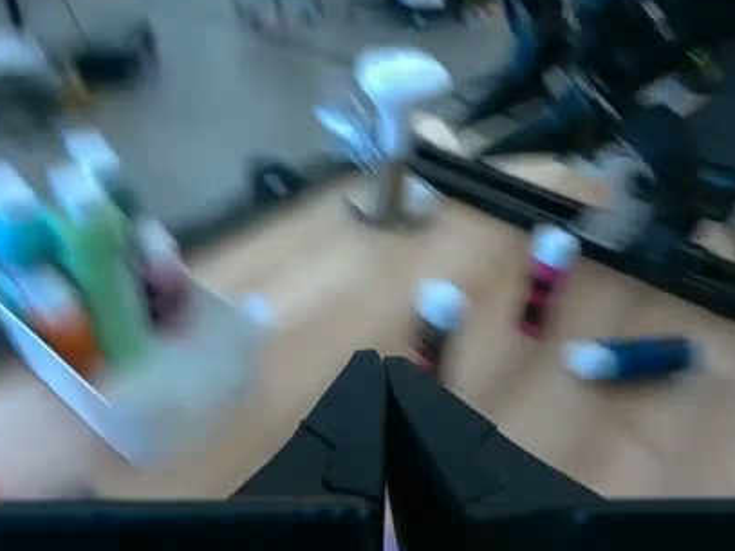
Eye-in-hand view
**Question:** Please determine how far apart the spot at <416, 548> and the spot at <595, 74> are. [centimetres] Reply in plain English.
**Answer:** The straight-line distance between the spot at <416, 548> and the spot at <595, 74> is 33.2 centimetres.

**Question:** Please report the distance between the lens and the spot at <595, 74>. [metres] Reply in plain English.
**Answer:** The camera is separated from the spot at <595, 74> by 0.347 metres.

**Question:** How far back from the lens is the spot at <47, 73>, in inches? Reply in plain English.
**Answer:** In camera coordinates, the spot at <47, 73> has a depth of 115.8 inches.

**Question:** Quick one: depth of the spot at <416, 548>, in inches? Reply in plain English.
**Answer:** The depth of the spot at <416, 548> is 3.2 inches.

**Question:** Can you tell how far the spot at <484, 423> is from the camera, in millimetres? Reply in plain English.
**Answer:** The estimated depth of the spot at <484, 423> from the camera is 78 millimetres.

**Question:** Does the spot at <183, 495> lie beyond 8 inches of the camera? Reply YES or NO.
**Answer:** YES

